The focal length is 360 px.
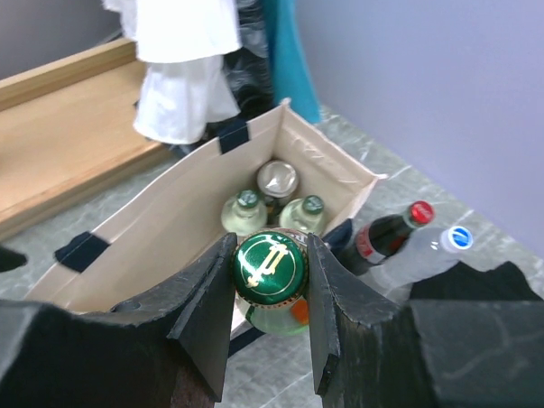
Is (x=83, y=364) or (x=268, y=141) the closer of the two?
(x=83, y=364)

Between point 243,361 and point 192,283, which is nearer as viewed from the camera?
point 243,361

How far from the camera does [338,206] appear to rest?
47.2 cm

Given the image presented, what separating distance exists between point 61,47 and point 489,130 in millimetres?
783

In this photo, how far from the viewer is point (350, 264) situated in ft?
1.829

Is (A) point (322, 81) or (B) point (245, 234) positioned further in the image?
(A) point (322, 81)

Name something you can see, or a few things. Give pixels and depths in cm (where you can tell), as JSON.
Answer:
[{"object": "dark cola bottle", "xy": [385, 235], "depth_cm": 44.8}, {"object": "green-capped glass bottle", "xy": [270, 270]}, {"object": "silver-topped can", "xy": [277, 176], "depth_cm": 48.8}, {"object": "clear blue-capped bottle", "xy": [421, 255]}]

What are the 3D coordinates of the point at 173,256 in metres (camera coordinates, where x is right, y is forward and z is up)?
(-0.140, 0.511, -0.075)

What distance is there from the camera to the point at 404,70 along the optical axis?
569 mm

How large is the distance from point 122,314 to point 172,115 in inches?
13.99

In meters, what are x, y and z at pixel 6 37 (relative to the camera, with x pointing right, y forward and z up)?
(-0.439, 0.592, 0.276)

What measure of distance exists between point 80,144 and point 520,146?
2.386ft

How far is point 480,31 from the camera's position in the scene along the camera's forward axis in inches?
18.00

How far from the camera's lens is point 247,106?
0.423 metres

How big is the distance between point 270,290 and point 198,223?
0.433m

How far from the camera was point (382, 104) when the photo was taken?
2.123 feet

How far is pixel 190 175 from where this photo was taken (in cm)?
39.5

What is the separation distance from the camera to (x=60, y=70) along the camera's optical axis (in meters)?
0.623
